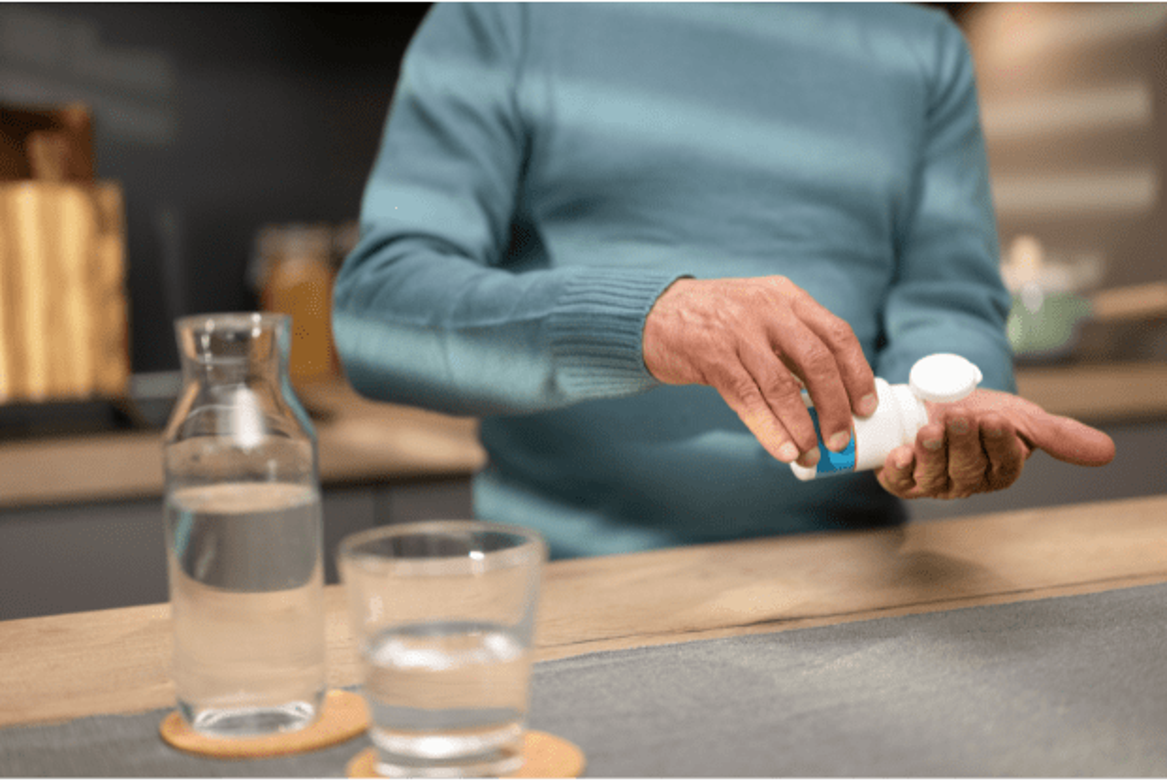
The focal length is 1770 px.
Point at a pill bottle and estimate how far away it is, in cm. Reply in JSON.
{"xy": [895, 414], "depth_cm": 104.4}
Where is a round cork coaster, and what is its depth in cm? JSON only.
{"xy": [279, 744], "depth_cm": 84.2}
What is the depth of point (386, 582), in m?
0.792
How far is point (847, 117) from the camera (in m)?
1.450
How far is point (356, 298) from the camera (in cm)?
130.1
